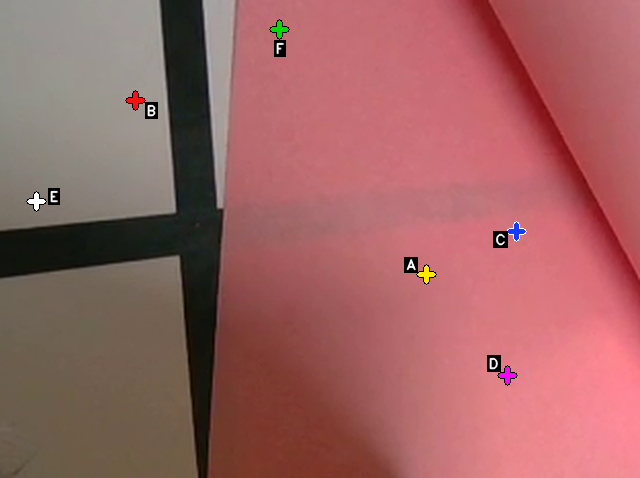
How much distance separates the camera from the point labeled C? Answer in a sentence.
It's roughly 9.4cm from the lens.
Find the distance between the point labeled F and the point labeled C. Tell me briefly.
Estimated: 3.7cm.
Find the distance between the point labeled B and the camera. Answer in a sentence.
It's about 7.4cm away.
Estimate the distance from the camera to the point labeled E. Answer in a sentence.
The camera is 7.1cm from the point labeled E.
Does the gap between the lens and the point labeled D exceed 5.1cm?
yes
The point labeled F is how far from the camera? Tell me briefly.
Roughly 7.9cm from the viewpoint.
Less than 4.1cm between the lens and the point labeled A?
no
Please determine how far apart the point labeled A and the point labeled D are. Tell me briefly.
Around 1.8cm.
